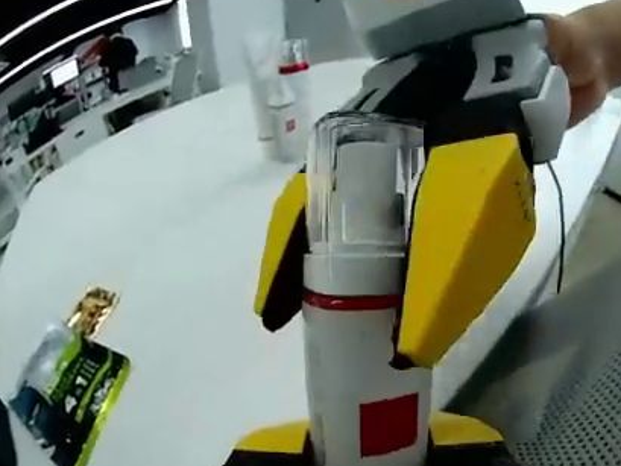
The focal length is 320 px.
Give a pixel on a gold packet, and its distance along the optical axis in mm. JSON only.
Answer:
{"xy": [94, 308], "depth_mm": 264}

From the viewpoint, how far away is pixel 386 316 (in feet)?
0.209

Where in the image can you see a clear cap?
[363, 185]

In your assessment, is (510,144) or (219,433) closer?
(510,144)

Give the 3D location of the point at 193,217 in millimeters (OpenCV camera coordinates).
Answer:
(-138, -20, 362)

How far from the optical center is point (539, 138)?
0.218 feet

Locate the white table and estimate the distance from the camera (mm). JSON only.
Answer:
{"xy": [181, 225], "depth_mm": 355}

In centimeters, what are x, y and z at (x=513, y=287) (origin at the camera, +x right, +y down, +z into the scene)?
(15.9, 4.1, 21.5)

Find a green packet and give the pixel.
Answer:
(75, 386)

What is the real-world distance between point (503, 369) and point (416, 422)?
0.146 meters

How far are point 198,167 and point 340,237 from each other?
1.542ft

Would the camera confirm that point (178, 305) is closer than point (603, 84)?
No

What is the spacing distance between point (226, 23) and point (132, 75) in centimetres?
130.9

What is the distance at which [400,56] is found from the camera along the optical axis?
0.130 m

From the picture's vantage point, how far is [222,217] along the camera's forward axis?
0.351m

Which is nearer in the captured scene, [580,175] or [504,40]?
[504,40]

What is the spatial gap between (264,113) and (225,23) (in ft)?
8.639

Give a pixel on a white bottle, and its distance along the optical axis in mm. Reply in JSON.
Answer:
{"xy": [366, 407], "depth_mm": 61}

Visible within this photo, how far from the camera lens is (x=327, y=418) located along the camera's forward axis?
65 mm

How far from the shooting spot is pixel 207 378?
0.195 m

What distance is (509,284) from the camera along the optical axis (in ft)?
0.715

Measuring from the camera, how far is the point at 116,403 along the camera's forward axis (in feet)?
0.603
